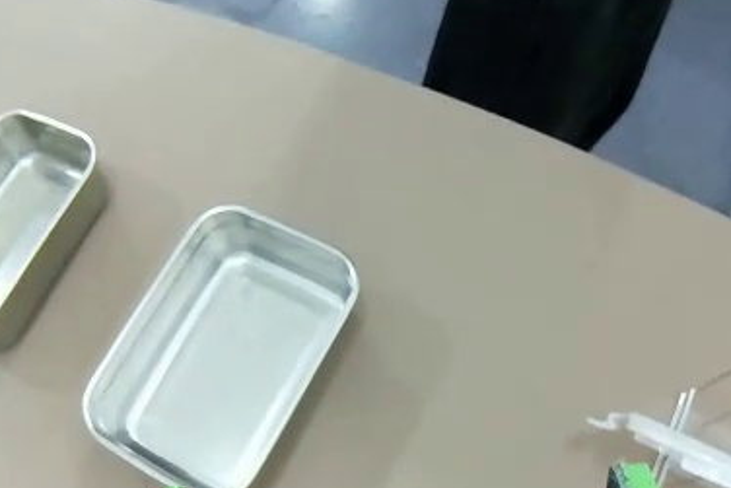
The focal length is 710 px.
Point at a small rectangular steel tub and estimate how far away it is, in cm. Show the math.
Pixel: (203, 378)
Opposite edges: (140, 303), (300, 395)
Size in the image = √((300 − 140)² + (395 − 303)²) = 185 px
Physical size ≈ 12.6 cm
Depth = focal length × physical size / size in the image = 710 × 12.6 / 185 = 48.4 cm
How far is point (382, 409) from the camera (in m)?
0.48
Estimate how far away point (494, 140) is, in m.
0.56
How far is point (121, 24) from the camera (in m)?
0.62
